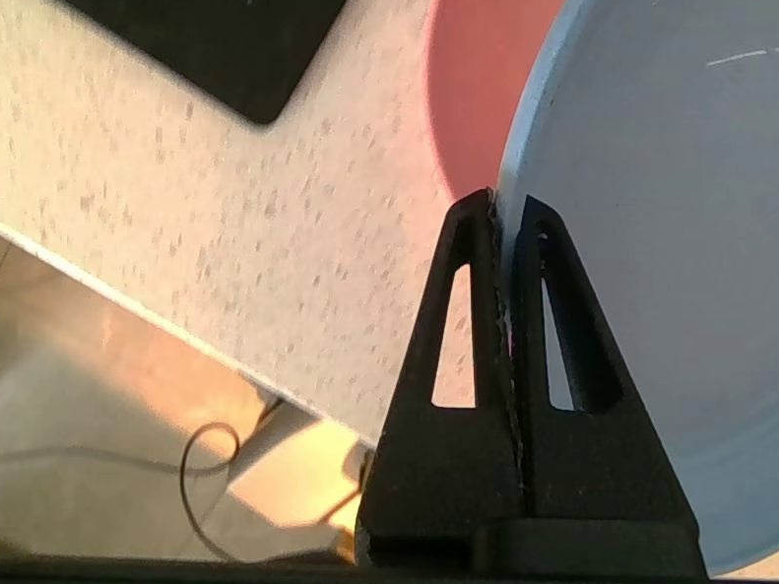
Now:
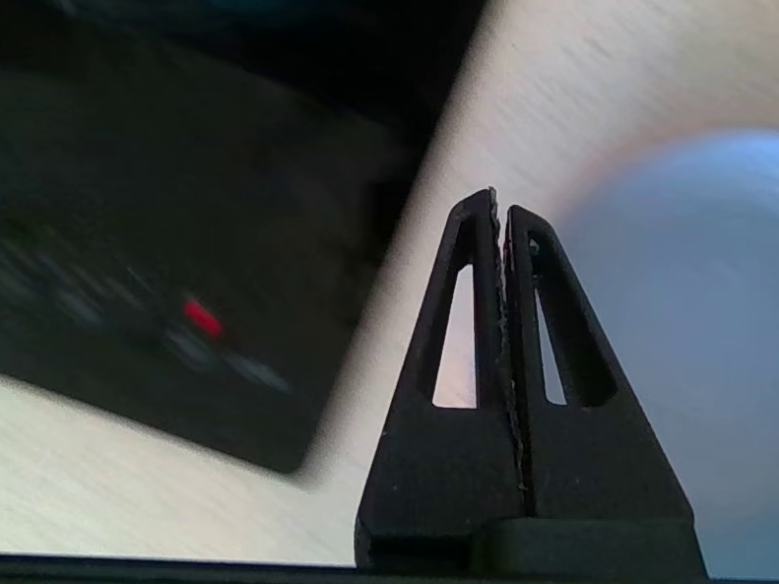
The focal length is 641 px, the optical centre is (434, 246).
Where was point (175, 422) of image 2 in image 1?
[124, 22]
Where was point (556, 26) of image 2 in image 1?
out of view
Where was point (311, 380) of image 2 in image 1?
[289, 5]
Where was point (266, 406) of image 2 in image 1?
[232, 25]
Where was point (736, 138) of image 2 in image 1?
out of view
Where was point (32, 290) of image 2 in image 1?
out of view
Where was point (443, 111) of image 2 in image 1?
out of view
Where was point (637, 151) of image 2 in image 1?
out of view
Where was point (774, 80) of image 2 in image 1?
out of view
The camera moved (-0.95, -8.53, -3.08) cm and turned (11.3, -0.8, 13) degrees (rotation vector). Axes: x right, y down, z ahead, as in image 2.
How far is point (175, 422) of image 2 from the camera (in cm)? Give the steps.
Match in image 1: (124, 22)
Lens distortion: small
Corrected for the turn = (124, 22) rotated by (-11.3, 0.8, -13) degrees = (119, 226)
Shift in y = 226 - 422 = -196 px
Pixels from centre = 226 - 246 = -20 px
Depth = (focal length * move down - pixels from centre * move ahead) / shift = (641 * (-8.53) - (-20) * (-3.08)) / (-196) = (-5467.73 - 61.6) / (-196) = -5529.33 / (-196) = 28.2 cm
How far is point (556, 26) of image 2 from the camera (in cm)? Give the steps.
Match in image 1: out of view, so can't triangulate
Depth by eye ≈ 25.4 cm
